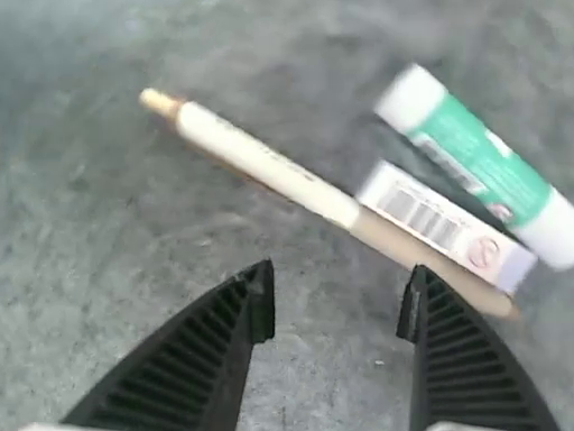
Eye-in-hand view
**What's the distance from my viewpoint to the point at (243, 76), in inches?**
6.5 inches.

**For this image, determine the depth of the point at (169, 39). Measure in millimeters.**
163 millimeters.

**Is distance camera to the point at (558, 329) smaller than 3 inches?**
No.

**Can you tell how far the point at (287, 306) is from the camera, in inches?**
7.0 inches.

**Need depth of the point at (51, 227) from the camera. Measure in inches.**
6.8 inches.

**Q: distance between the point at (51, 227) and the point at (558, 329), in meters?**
0.181 meters.

